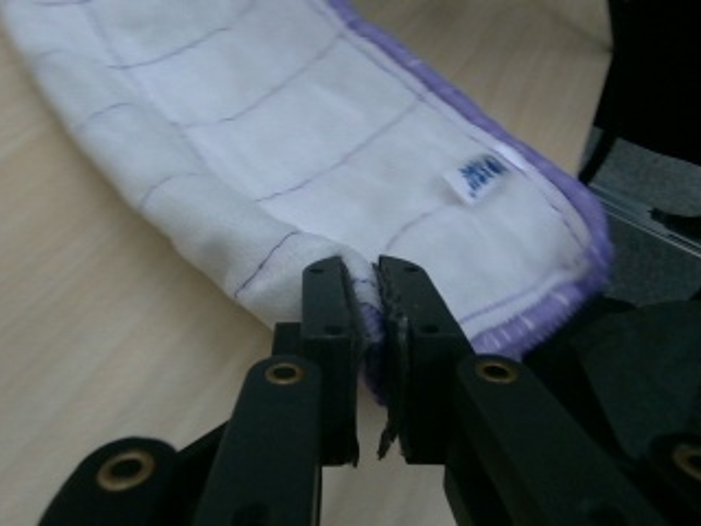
> What distance is the surface at 82,178 from the camera at?
6.3 inches
> Which one is closer to the lens, the cloth at 296,143 or the surface at 145,371, in this image?
the surface at 145,371
> Checking: how far is the surface at 224,367 from my camera right now?
5.3 inches
> Is the surface at 84,86 or the surface at 603,42 the nearer one?
the surface at 84,86
> depth of the surface at 658,176
46.9 inches
> How far is the cloth at 296,143 away from the surface at 658,176?
50.1 inches
> Guess how far the surface at 200,347 is from the lens.
5.4 inches
> what's the real distance the surface at 224,367 to the surface at 84,86
4.5 inches
